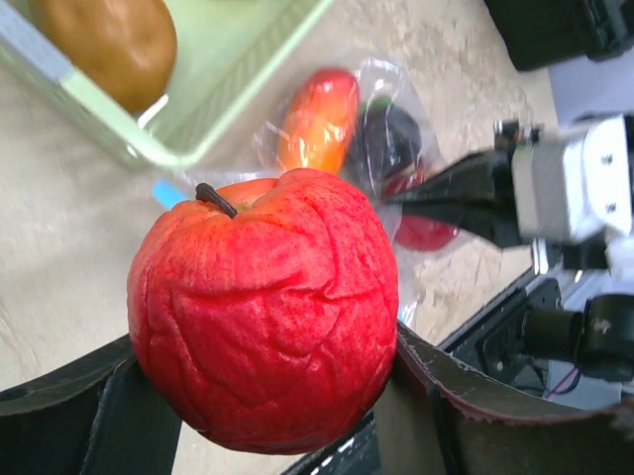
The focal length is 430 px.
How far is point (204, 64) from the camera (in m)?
0.303
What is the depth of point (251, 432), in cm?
8.7
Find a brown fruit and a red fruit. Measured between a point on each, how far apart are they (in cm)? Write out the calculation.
Brown fruit: at (114, 35), depth: about 21.5 cm
Red fruit: at (264, 297), depth: about 8.2 cm
Gap across the image: about 14.5 cm
Depth gap = 21.5 - 8.2 = 13.3 cm
Distance = sqrt(gap across the image^2 + depth gap^2) = sqrt(14.5^2 + 13.3^2) = 19.7 cm
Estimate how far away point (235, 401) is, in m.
0.084
